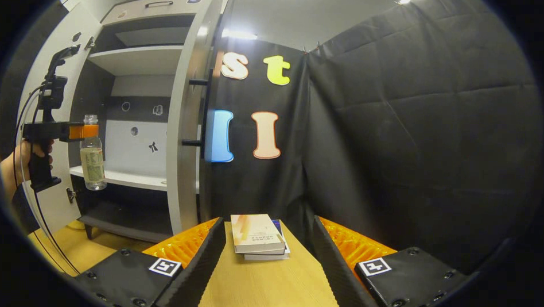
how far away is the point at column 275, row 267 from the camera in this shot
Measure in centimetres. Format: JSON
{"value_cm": 52.2}
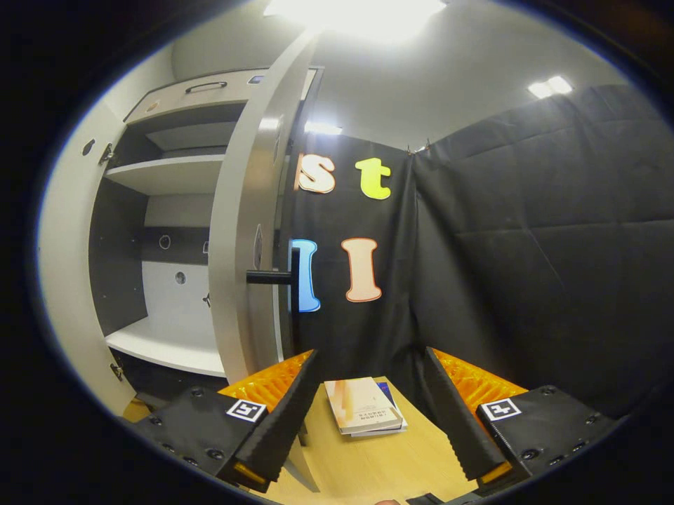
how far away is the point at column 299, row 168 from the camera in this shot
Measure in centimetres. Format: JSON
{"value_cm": 34.7}
